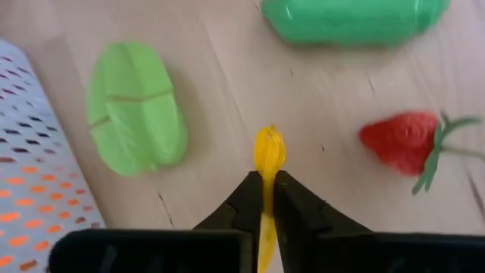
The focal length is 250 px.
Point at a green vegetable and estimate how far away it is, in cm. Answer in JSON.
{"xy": [135, 120], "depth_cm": 11.5}
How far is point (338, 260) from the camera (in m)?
0.045
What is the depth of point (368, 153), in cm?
13.4
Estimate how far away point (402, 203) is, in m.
0.129
